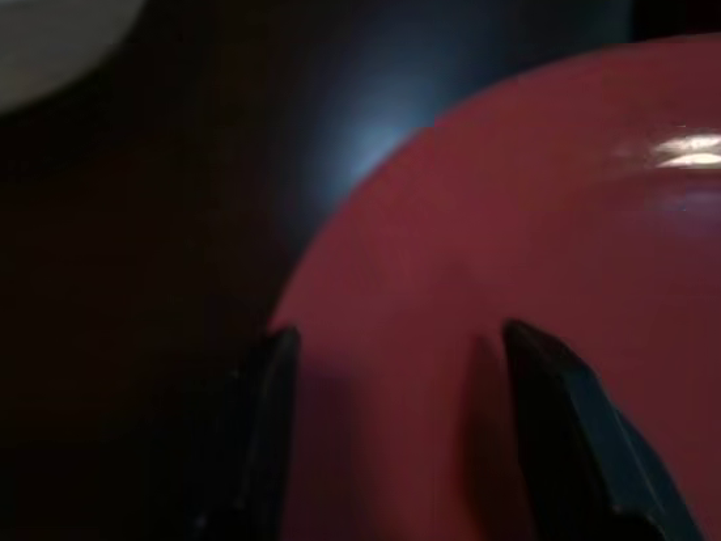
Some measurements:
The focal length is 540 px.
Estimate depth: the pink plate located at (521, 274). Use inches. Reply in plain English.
In this image, the depth of the pink plate located at (521, 274) is roughly 4.7in.
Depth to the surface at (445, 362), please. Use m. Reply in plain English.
The camera is separated from the surface at (445, 362) by 0.110m.
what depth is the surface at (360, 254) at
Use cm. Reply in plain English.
The range from the camera to the surface at (360, 254) is 11.4cm.
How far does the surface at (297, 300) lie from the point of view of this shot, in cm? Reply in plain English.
Relative to the camera, the surface at (297, 300) sits at a depth of 10.9cm.
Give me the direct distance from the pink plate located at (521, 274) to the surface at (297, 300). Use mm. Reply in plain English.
The real-world distance between the pink plate located at (521, 274) and the surface at (297, 300) is approximately 50mm.
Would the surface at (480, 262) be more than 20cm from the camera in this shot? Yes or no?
no
